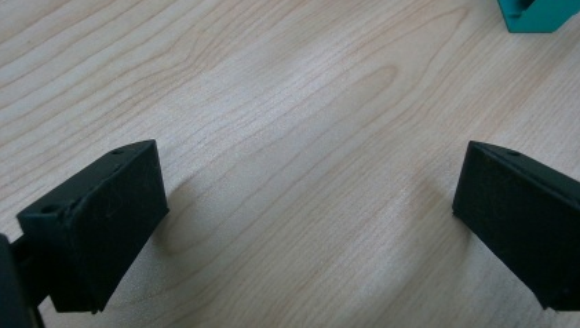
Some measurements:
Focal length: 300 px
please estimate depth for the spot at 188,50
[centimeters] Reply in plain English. Along the camera's viewing axis, the spot at 188,50 is 11.8 cm out.
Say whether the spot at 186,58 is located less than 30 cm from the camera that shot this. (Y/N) Y
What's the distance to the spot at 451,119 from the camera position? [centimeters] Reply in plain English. Relative to the camera, the spot at 451,119 sits at a depth of 10.7 cm.
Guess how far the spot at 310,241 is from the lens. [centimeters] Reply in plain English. From the viewpoint of this photo, the spot at 310,241 is 9.1 cm away.
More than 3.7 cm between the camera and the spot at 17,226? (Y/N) Y
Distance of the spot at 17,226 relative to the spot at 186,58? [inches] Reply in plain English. A string stretched from the spot at 186,58 to the spot at 17,226 would measure 3.1 in.
